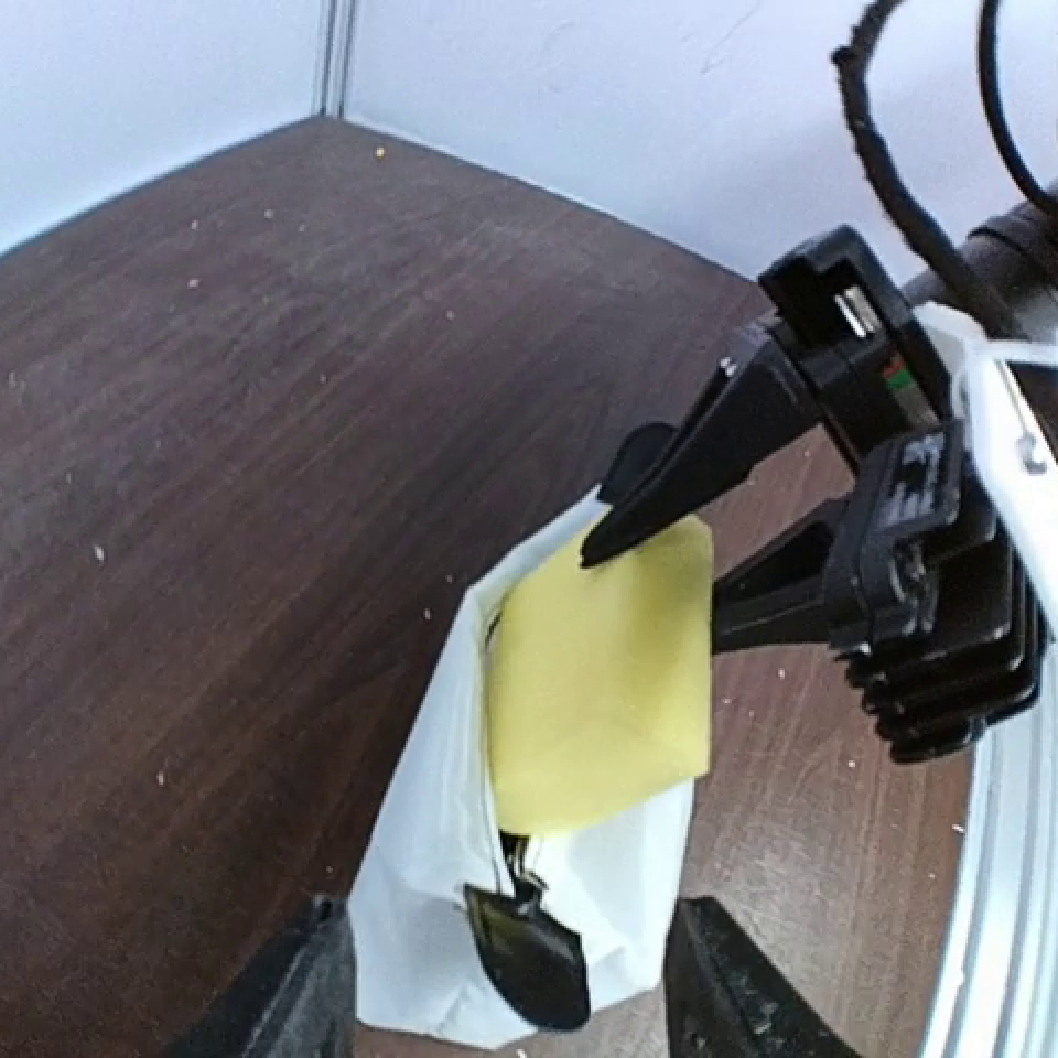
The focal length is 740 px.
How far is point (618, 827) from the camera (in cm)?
19.7
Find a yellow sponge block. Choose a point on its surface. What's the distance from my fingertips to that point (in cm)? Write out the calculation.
Where the fingertips would meet: pixel (511, 935), depth ≈ 9.3 cm
Yellow sponge block: pixel (600, 666), depth ≈ 17.5 cm
Forward = object depth - fingertip depth = 17.5 - 9.3 = 8.2 cm
Right of the fingertips ≈ 2.2 cm
Down from the fingertips ≈ -2.5 cm
Total distance = sqrt(forward^2 + right^2 + down^2) = sqrt(8.2^2 + 2.2^2 + (-2.5)^2) = 8.9 cm
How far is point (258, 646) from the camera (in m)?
0.287
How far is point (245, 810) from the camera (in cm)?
24.5
